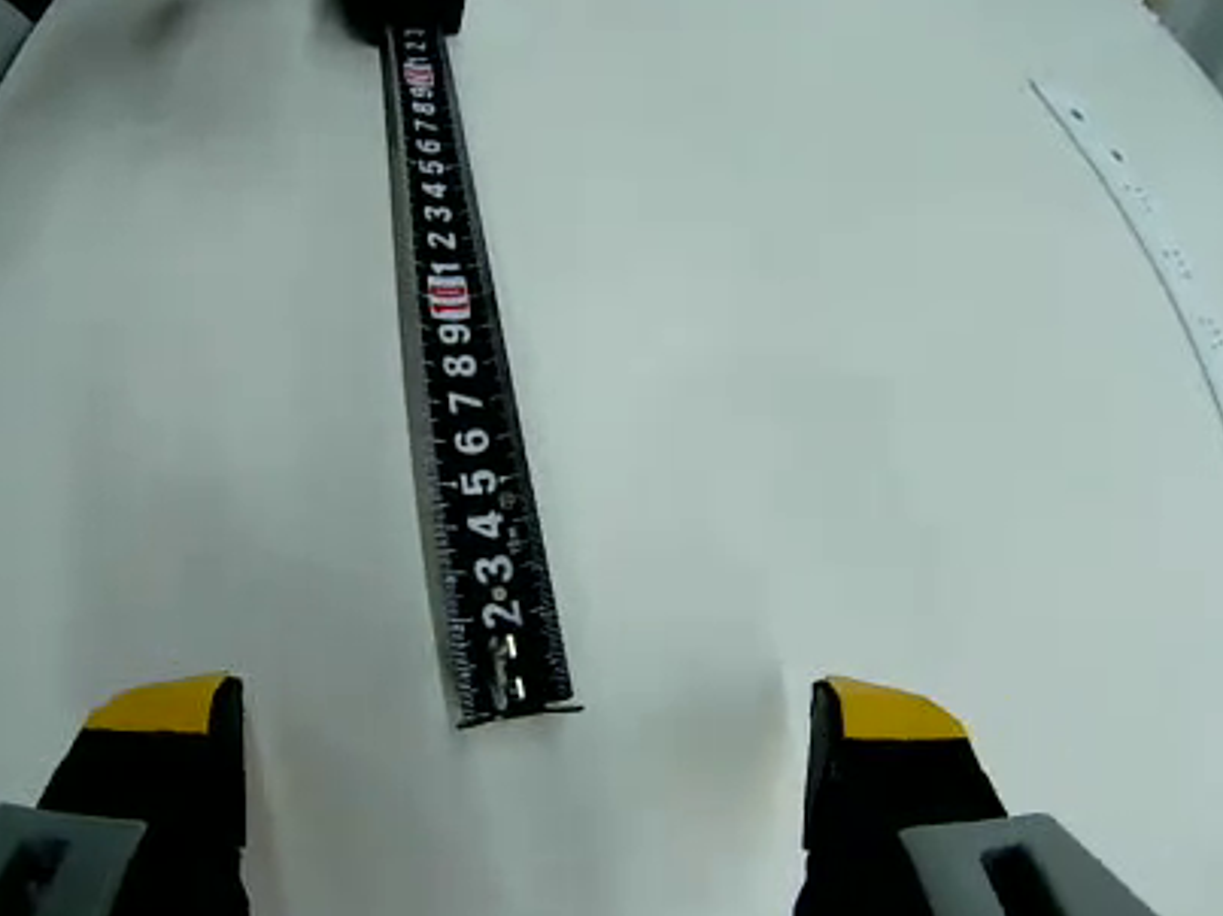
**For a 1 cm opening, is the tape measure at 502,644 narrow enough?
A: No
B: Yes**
A

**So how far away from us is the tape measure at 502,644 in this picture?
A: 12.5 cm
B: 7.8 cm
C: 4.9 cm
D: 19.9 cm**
A

